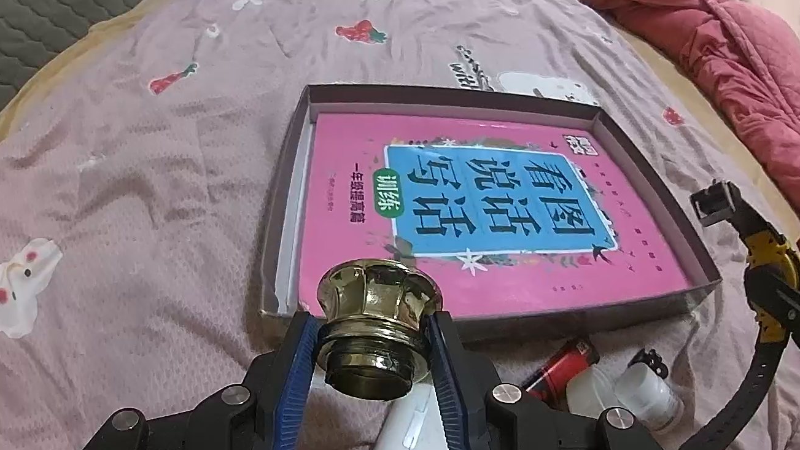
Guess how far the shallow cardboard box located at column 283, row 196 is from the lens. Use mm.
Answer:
232 mm
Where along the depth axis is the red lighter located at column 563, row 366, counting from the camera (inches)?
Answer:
7.4 in
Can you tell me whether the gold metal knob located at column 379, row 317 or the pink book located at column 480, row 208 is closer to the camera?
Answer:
the gold metal knob
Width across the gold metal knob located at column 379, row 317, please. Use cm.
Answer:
2.9 cm
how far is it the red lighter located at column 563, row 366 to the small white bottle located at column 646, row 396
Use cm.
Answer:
5.5 cm
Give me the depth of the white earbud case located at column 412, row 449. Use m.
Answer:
0.146 m
